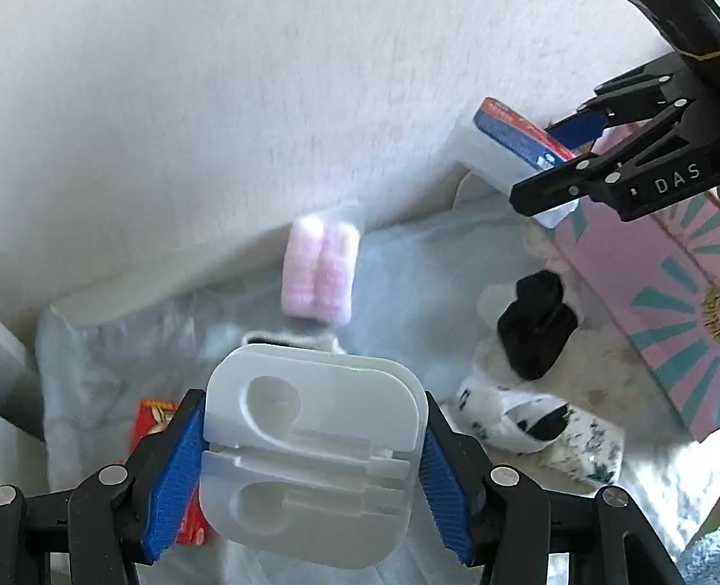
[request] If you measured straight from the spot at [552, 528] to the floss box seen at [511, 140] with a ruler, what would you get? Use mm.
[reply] approx. 210 millimetres
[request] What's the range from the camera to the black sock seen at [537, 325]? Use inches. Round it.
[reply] approx. 11 inches
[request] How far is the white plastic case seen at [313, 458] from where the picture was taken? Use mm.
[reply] approx. 99 millimetres
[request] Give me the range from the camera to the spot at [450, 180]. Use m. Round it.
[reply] approx. 0.35 metres
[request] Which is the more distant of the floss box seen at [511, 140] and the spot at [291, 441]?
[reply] the floss box seen at [511, 140]
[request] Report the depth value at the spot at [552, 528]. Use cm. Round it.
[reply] approx. 7 centimetres
